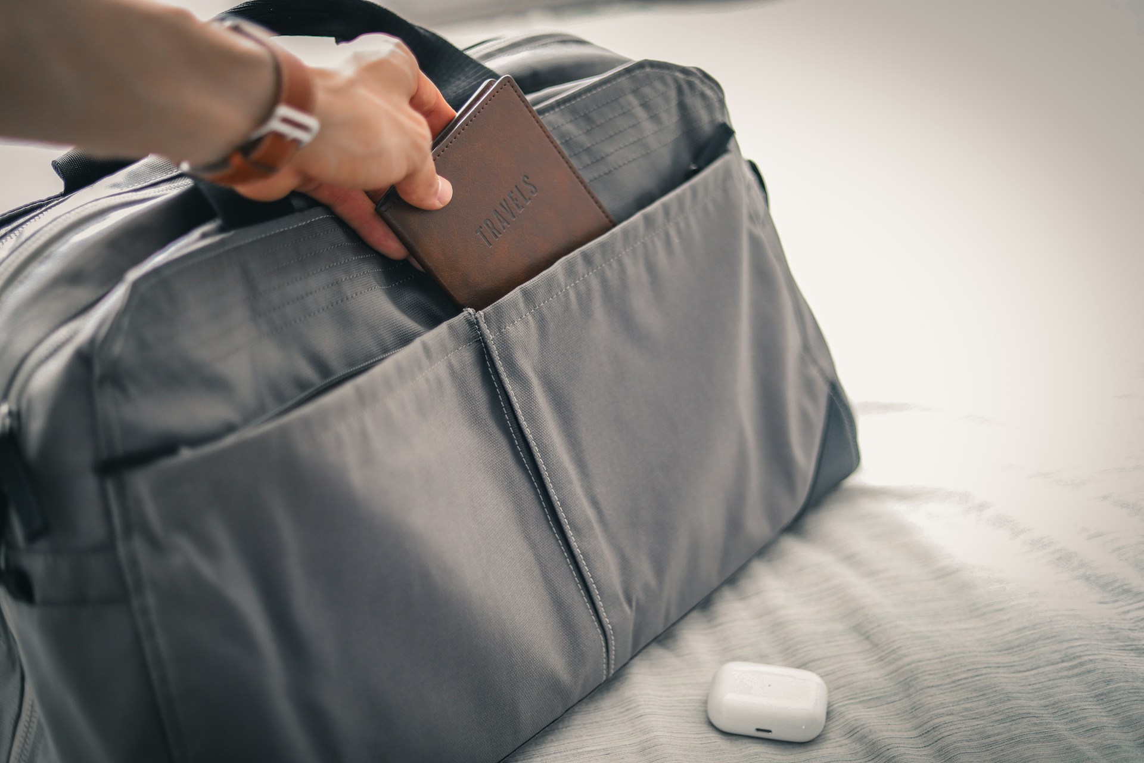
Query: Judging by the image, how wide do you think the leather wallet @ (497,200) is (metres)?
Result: approximately 0.109 m
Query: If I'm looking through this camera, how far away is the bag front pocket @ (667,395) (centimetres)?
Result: approximately 47.3 cm
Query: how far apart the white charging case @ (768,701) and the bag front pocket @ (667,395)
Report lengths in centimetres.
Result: approximately 17.6 cm
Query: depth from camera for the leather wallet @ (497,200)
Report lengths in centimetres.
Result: approximately 42.6 cm
